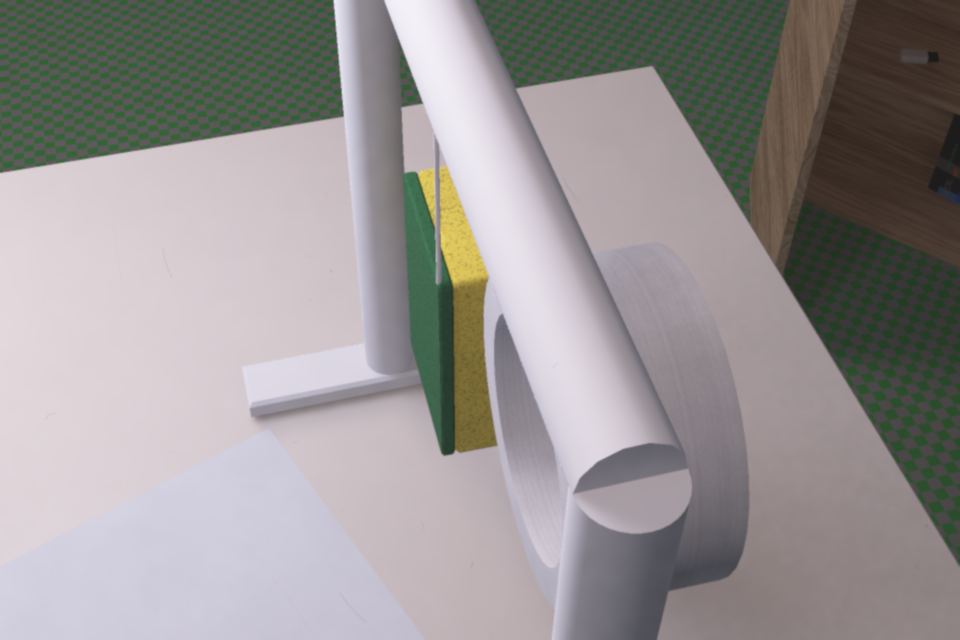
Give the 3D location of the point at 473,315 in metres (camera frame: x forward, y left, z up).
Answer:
(0.486, 0.003, 0.002)

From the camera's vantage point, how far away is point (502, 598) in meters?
0.608

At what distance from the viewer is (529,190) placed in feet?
1.020

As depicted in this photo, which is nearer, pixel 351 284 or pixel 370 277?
pixel 370 277

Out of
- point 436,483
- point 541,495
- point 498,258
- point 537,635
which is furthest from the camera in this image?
point 436,483

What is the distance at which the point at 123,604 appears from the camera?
603 millimetres

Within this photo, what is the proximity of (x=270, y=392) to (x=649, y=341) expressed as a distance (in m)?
0.383

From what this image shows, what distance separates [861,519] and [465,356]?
0.850ft

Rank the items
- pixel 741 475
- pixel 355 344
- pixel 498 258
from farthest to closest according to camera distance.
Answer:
1. pixel 355 344
2. pixel 741 475
3. pixel 498 258

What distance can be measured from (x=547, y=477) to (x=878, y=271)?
178.9 centimetres

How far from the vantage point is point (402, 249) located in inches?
24.52

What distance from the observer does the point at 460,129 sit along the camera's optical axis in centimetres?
33.2

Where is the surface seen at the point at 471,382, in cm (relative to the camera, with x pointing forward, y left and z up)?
(51.5, 0.4, -2.6)

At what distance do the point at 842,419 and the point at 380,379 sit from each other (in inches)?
9.98

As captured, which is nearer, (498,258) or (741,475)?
(498,258)

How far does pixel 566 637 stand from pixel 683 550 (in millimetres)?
49

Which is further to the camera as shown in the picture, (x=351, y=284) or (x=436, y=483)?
(x=351, y=284)

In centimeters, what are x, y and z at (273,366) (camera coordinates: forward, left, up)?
(68.9, 11.4, -2.6)

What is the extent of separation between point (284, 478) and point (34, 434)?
0.459 ft

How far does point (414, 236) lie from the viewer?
513 mm

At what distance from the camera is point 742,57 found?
2466mm

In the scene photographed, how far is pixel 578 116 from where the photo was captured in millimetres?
859

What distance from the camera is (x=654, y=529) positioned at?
26.0 cm
